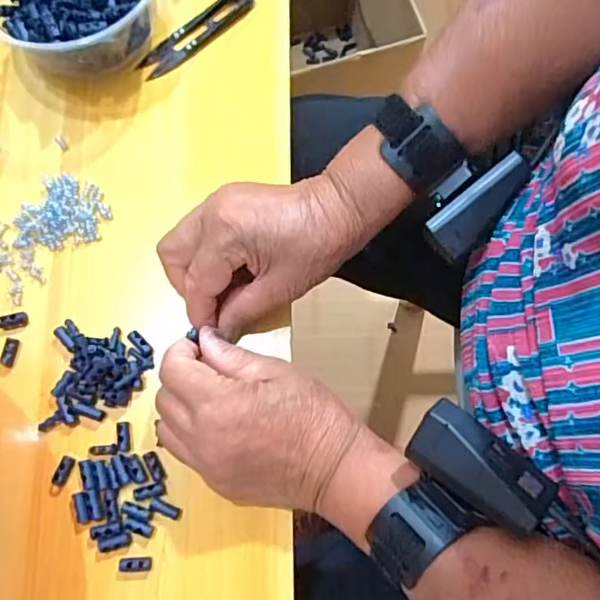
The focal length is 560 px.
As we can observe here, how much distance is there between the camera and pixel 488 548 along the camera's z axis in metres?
0.26

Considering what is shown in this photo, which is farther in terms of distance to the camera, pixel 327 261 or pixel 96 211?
pixel 96 211

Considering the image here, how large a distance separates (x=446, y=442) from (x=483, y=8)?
224mm

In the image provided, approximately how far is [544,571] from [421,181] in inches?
8.55

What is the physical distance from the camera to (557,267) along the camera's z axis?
27.3 centimetres

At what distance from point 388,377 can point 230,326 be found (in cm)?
55.0

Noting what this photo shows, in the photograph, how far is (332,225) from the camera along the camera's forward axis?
0.33m

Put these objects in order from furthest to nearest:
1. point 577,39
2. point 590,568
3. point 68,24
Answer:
point 68,24, point 577,39, point 590,568

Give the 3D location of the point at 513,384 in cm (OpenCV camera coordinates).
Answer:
(11.9, 4.8, 30.6)

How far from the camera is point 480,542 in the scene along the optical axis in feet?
0.86

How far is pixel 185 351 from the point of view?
33.1cm

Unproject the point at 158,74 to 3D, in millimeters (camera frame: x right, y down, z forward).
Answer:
(-104, -164, 428)

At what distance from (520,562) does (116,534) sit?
0.23m

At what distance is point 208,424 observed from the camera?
296 mm

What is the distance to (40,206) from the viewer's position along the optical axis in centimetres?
39.9

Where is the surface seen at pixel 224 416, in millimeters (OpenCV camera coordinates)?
(-40, 63, 295)

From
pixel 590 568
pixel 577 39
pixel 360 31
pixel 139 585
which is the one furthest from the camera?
pixel 360 31

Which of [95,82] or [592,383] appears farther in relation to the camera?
[95,82]

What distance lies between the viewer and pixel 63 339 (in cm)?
36.8

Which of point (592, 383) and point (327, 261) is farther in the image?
point (327, 261)

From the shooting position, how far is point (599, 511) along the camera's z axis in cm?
22.6

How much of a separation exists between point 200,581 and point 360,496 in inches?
4.80
